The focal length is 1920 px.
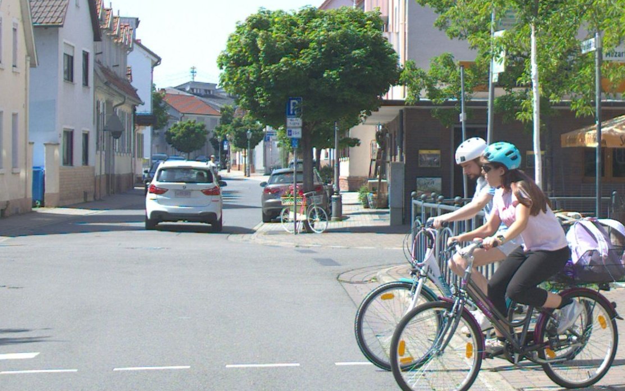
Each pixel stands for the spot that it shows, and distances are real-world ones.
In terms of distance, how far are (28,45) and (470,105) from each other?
660 inches

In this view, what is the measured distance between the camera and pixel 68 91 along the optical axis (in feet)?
204

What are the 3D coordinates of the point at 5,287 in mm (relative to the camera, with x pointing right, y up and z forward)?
(-3760, -1125, 23611)

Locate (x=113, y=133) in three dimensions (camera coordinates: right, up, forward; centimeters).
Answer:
(-737, 226, 7144)

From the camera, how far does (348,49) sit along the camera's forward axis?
1654 inches

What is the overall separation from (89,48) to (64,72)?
308 cm

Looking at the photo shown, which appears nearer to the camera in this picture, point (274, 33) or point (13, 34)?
point (274, 33)

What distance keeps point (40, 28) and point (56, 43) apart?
7349mm

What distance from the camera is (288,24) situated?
1694 inches

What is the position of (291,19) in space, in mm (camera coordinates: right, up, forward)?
(-469, 3940, 43306)

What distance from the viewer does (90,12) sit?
64990 millimetres

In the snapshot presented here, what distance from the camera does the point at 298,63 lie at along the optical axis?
41.7 meters

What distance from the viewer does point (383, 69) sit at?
137 feet

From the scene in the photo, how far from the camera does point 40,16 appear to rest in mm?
54682

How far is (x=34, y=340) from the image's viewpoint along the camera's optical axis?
16.0m

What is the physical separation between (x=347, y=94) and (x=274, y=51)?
6.68 feet

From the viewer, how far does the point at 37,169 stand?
179 ft

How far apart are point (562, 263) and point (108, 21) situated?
59.2 m

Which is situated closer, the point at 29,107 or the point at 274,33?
the point at 274,33

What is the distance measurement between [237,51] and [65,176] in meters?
19.2

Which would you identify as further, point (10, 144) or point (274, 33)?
point (10, 144)
